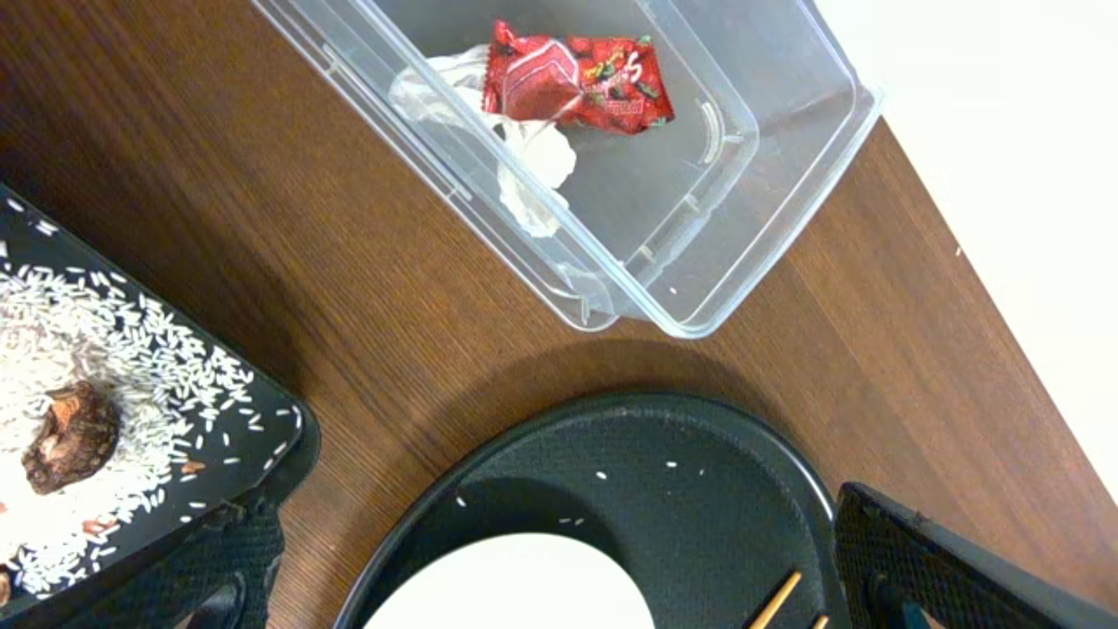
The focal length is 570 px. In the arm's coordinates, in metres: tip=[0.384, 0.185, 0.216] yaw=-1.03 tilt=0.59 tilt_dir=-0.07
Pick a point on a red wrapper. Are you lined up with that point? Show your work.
Red wrapper: pixel (577, 79)
Spot straight below the gripper: (409, 384)
Gap right in the picture ≈ 0.082 m
Gap up in the picture ≈ 0.165 m
Picture right, in the arm's axes = (cos(yaw), sin(yaw)) = (cos(-1.03), sin(-1.03)) = (0.515, -0.857)
Picture up, in the arm's axes = (-sin(yaw), cos(yaw)) = (0.857, 0.515)
Move = gap right × picture right + gap up × picture up = 0.082 × (0.515, -0.857) + 0.165 × (0.857, 0.515) = (0.184, 0.015) m
Target = tip + move = (0.384, 0.185) + (0.184, 0.015) = (0.568, 0.200) m
Distance to move = √(0.184² + 0.015²) = 0.185 m
Lined up (within 0.02 m)? 0.185 ≥ 0.02, so no
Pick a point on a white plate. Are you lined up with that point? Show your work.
White plate: pixel (530, 579)
Spot straight below the gripper: (409, 384)
Gap right in the picture ≈ 0.068 m
Gap up in the picture ≈ -0.113 m
Picture right, in the arm's axes = (cos(yaw), sin(yaw)) = (cos(-1.03), sin(-1.03)) = (0.515, -0.857)
Picture up, in the arm's axes = (-sin(yaw), cos(yaw)) = (0.857, 0.515)
Move = gap right × picture right + gap up × picture up = 0.068 × (0.515, -0.857) + (-0.113) × (0.857, 0.515) = (-0.062, -0.116) m
Target = tip + move = (0.384, 0.185) + (-0.062, -0.116) = (0.322, 0.069) m
Distance to move = √((-0.062)² + (-0.116)²) = 0.132 m
Lined up (within 0.02 m)? 0.132 ≥ 0.02, so no
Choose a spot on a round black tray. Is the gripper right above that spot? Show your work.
Round black tray: pixel (708, 509)
Spot straight below the gripper: (409, 384)
Gap right in the picture ≈ 0.193 m
Gap up in the picture ≈ -0.088 m
Picture right, in the arm's axes = (cos(yaw), sin(yaw)) = (cos(-1.03), sin(-1.03)) = (0.515, -0.857)
Picture up, in the arm's axes = (-sin(yaw), cos(yaw)) = (0.857, 0.515)
Move = gap right × picture right + gap up × picture up = 0.193 × (0.515, -0.857) + (-0.088) × (0.857, 0.515) = (0.024, -0.211) m
Target = tip + move = (0.384, 0.185) + (0.024, -0.211) = (0.408, -0.026) m
Distance to move = √(0.024² + (-0.211)²) = 0.212 m
Lined up (within 0.02 m)? 0.212 ≥ 0.02, so no
